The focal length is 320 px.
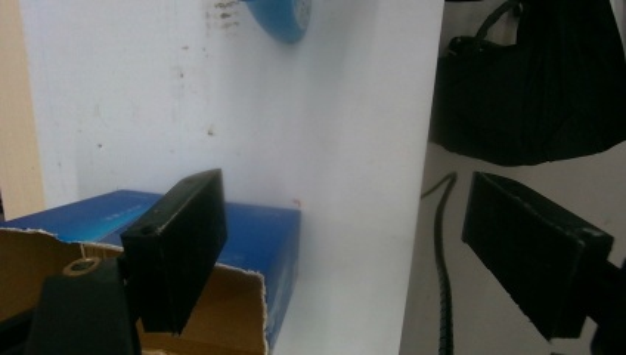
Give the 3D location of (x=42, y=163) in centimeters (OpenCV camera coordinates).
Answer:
(-37.2, -2.0, 43.6)

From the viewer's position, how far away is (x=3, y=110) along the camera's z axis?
0.441 metres

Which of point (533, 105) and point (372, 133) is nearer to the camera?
point (372, 133)

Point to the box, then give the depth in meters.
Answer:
(244, 244), 0.290 meters

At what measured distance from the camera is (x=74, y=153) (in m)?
0.425

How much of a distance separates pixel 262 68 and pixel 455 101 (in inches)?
10.97

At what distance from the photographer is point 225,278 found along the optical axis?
16.40 inches

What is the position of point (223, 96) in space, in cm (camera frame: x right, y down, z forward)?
(-10.7, -9.7, 38.3)

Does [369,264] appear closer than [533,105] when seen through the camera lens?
Yes

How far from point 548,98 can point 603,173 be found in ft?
2.631

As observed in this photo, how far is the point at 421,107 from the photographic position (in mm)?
358

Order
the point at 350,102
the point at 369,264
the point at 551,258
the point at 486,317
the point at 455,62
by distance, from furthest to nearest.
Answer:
the point at 486,317 > the point at 455,62 > the point at 369,264 > the point at 350,102 > the point at 551,258

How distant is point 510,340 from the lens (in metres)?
1.106

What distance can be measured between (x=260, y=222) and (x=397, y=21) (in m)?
0.263

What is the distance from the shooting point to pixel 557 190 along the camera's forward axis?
998 mm

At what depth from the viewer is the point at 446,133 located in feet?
1.587

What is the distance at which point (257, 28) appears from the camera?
14.27 inches

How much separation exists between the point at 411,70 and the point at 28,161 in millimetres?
527
